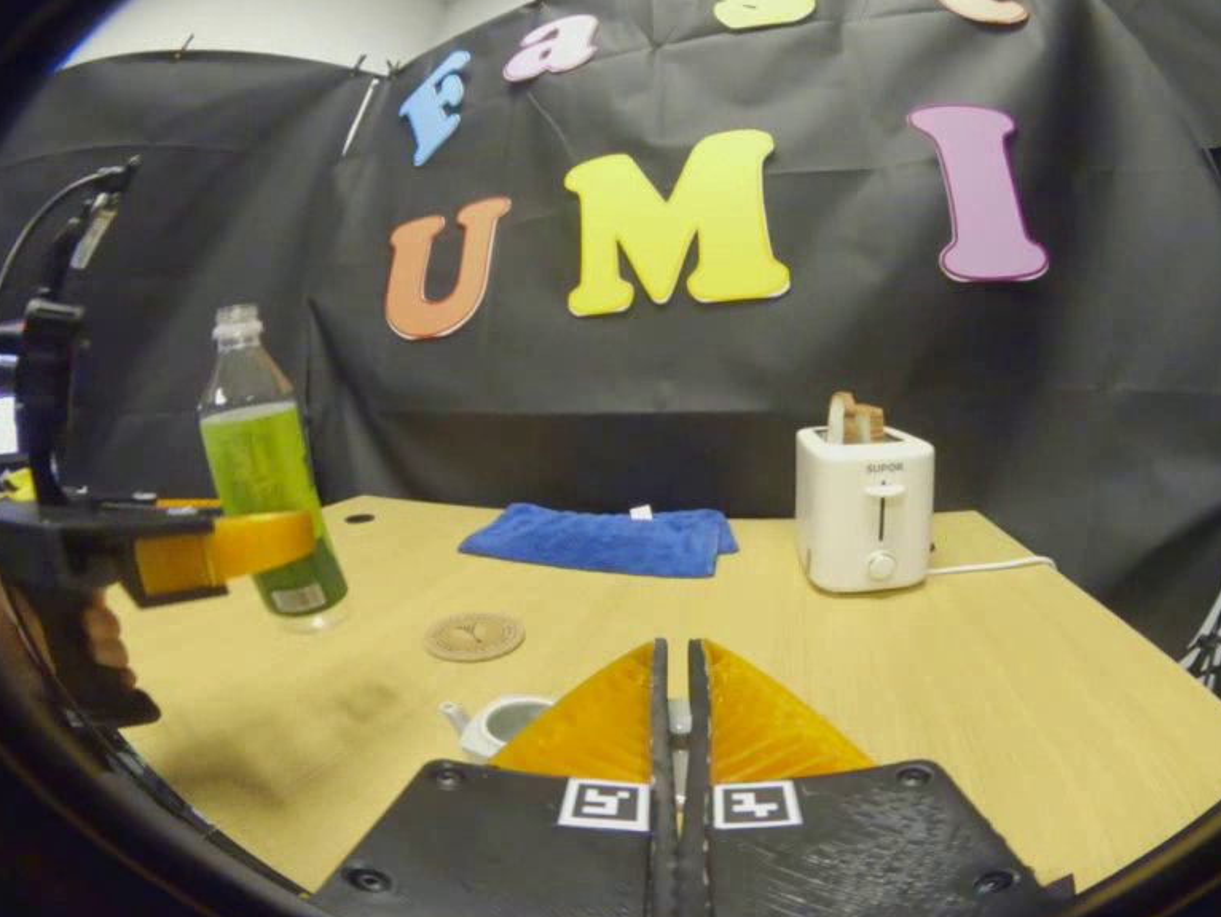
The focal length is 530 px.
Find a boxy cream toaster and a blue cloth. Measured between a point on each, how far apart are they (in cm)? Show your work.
Boxy cream toaster: at (866, 482), depth ≈ 47.4 cm
Blue cloth: at (596, 541), depth ≈ 67.7 cm
Gap across the image ≈ 29.9 cm
Depth gap = 67.7 - 47.4 = 20.3 cm
Distance = √(gap across the image² + depth gap²) = √(29.9² + 20.3²) = 36.1 cm
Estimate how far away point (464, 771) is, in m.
0.071
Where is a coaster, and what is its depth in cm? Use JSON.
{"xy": [469, 637], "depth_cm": 42.2}
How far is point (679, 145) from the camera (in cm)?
72.9
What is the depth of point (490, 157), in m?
0.888
